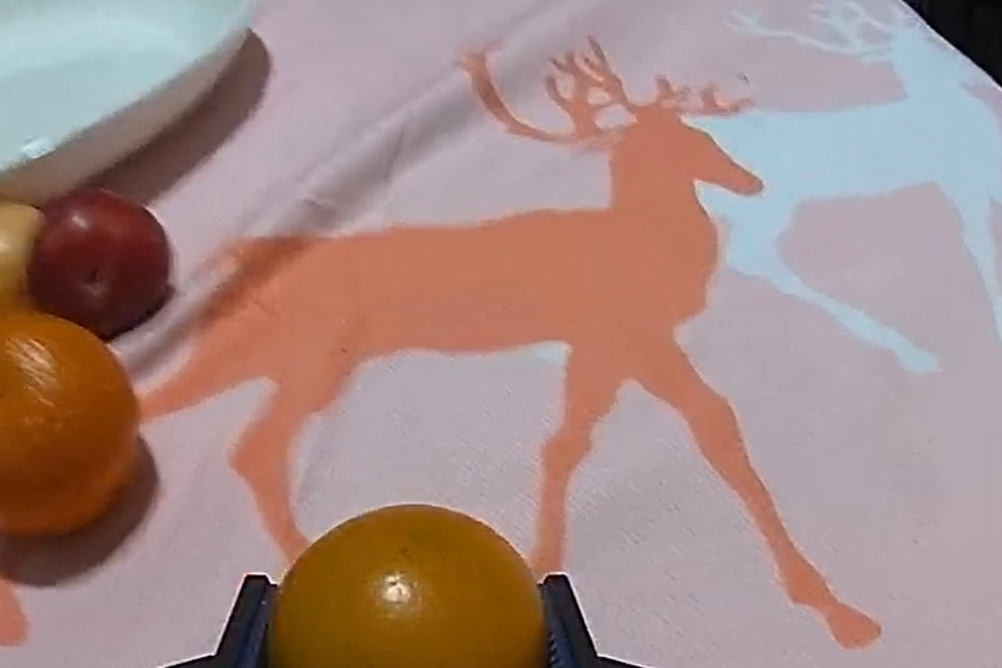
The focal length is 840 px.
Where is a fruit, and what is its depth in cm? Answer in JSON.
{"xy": [407, 642], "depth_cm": 9.7}
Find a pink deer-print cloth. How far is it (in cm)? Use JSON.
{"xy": [590, 219], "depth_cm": 22.2}
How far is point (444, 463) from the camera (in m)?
0.168
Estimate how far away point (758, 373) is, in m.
0.172
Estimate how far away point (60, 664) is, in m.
0.142
